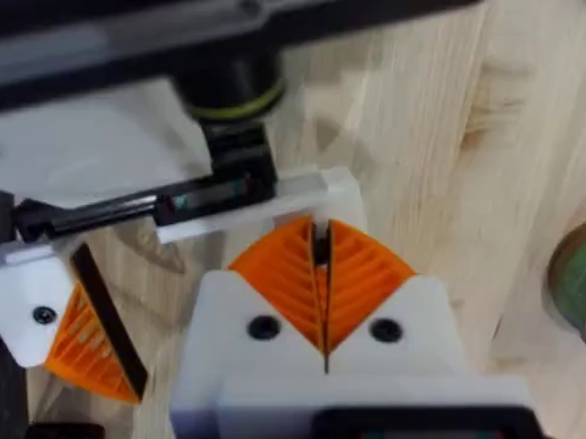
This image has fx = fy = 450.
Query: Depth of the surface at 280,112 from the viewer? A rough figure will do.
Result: 36 cm
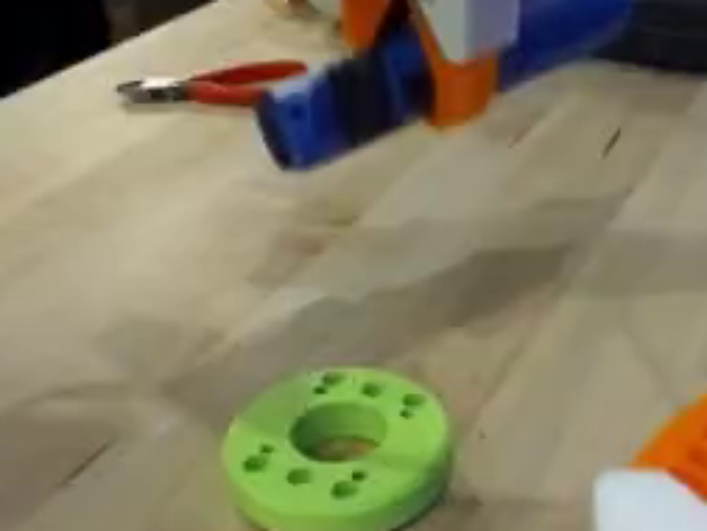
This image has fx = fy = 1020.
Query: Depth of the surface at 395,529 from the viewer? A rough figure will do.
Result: 38 cm
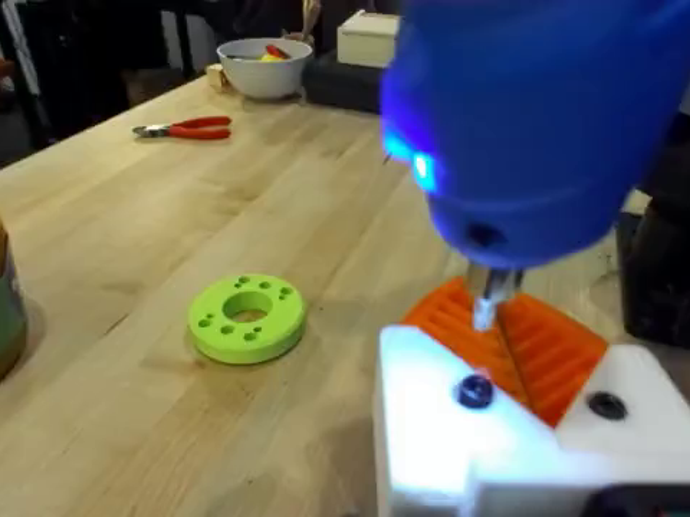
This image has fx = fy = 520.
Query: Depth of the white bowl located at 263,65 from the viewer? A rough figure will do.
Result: 79 cm
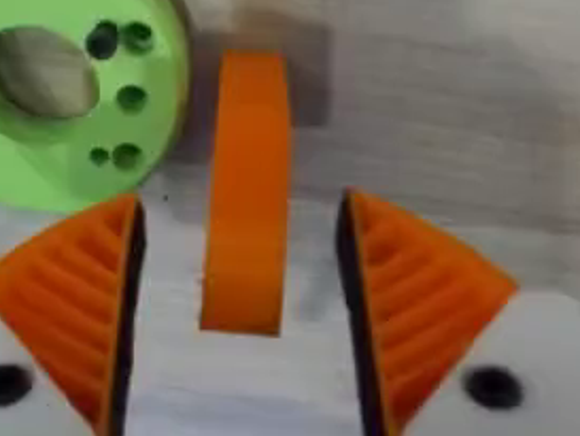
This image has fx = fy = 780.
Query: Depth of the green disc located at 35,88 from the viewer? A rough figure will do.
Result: 24 cm
